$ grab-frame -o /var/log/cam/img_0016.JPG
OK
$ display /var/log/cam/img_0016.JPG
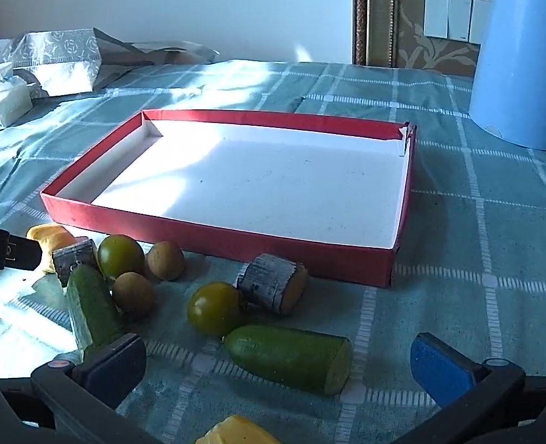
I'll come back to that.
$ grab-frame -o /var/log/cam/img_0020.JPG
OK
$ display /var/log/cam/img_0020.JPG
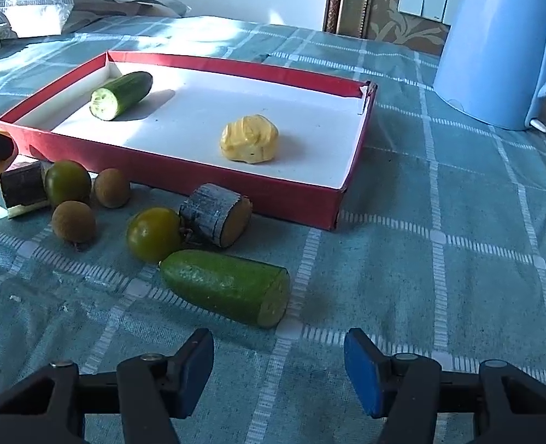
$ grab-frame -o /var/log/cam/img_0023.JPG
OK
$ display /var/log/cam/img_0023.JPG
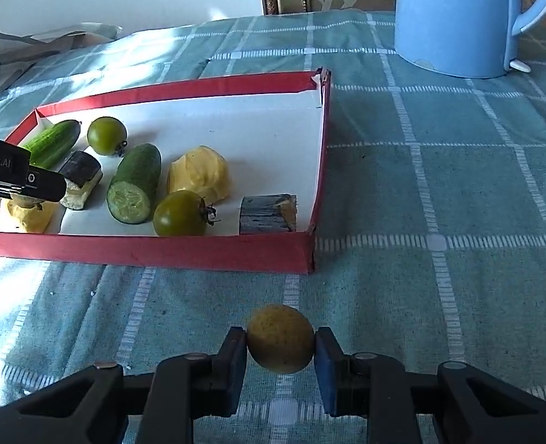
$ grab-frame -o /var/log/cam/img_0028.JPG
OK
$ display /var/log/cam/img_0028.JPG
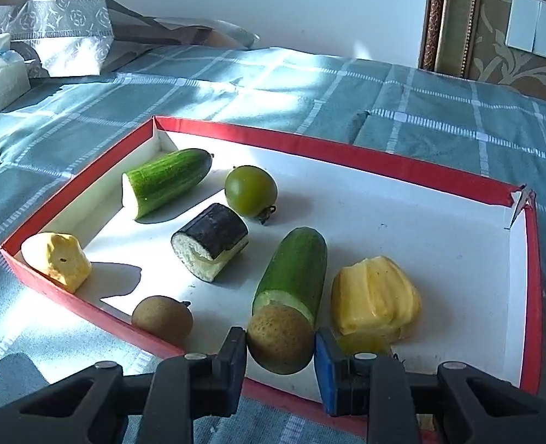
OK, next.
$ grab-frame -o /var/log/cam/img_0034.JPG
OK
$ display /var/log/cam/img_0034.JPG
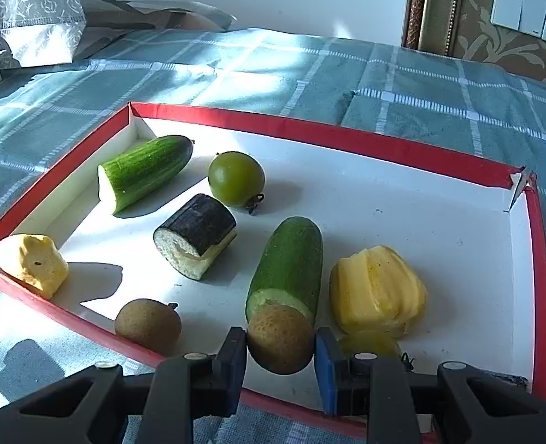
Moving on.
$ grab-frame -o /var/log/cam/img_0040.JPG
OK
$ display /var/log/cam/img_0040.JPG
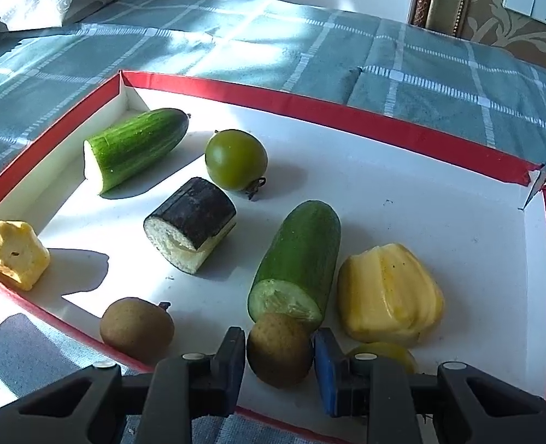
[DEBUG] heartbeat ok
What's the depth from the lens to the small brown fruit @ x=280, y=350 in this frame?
About 13.1 cm.
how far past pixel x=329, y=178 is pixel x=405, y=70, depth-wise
My estimate is 12.5 cm.
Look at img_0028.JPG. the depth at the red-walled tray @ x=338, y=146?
About 30.0 cm.
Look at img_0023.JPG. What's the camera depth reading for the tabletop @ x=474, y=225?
It's about 24.6 cm away.
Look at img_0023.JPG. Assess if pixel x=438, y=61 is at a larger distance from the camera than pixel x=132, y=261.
Yes.
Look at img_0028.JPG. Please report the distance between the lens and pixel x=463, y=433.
6.2 cm from the camera.
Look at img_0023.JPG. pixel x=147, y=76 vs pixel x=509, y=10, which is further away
Pixel x=147, y=76 is further.
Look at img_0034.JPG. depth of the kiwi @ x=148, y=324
Maybe 17.3 cm.
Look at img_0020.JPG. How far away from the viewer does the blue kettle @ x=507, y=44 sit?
Maybe 39.6 cm.
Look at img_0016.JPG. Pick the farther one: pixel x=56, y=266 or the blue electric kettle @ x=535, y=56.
The blue electric kettle @ x=535, y=56 is the farther one.
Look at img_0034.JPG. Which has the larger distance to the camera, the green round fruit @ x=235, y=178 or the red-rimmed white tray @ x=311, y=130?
That would be the red-rimmed white tray.
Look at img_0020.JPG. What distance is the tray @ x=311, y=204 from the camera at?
Approximately 26.3 cm.
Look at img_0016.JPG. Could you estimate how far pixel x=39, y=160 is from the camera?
I'd say 46.7 cm.
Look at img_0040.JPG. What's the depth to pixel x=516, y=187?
23.5 cm, roughly.
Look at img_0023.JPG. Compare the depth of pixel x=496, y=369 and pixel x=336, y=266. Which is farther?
The more distant is pixel x=336, y=266.
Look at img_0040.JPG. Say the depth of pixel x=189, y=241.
That's 18.0 cm.
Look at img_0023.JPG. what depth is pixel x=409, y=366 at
Around 18.5 cm.
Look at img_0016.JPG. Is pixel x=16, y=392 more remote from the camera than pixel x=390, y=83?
No.
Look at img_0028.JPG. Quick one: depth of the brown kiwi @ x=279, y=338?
Maybe 13.2 cm.
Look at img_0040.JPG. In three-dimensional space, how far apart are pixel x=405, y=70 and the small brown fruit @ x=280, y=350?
I get 33.8 cm.
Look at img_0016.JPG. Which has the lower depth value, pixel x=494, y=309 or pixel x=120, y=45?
It looks like pixel x=494, y=309 is nearer.
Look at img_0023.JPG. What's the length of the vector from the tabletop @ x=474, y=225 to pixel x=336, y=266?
That's roughly 9.8 cm.
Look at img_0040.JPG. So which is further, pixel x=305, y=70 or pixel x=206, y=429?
Pixel x=305, y=70 is the more distant one.
